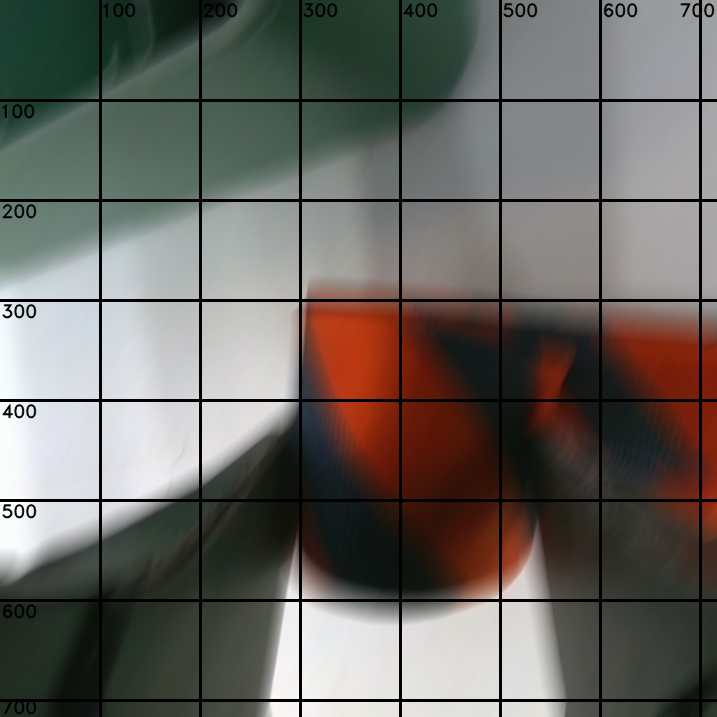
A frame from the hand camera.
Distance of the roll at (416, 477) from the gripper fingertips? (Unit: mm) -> 31 mm
